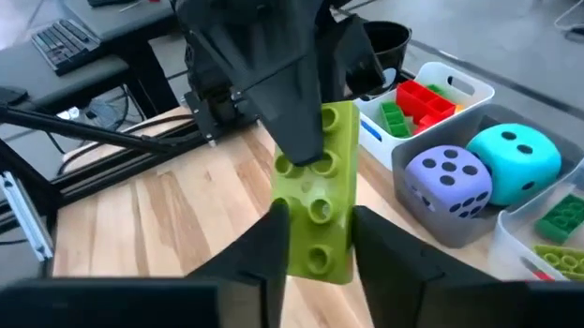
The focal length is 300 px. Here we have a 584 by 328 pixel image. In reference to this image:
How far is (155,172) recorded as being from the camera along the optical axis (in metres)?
0.60

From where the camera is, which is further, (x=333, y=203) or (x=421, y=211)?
(x=421, y=211)

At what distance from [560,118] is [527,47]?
80.4 centimetres

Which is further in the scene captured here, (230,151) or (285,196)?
(230,151)

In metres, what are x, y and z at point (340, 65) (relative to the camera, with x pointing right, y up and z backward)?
(0.022, 0.044, -0.136)

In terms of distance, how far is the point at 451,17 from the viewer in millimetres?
2643

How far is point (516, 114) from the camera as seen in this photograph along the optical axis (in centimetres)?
42.3

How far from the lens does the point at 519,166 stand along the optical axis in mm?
361

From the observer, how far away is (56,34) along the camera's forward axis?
1.04m

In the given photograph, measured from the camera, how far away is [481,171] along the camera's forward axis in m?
0.36

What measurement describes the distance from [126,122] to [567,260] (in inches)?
100.39

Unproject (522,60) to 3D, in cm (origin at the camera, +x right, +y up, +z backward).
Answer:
(155.6, 69.9, -202.9)

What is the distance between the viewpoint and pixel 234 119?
636 millimetres

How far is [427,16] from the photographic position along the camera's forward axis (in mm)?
2740

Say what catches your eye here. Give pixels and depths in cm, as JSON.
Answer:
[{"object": "purple die", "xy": [448, 182], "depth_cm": 36.4}]

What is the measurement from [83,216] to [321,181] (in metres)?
0.59

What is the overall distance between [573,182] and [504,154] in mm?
121

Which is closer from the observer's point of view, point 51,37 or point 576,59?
point 51,37
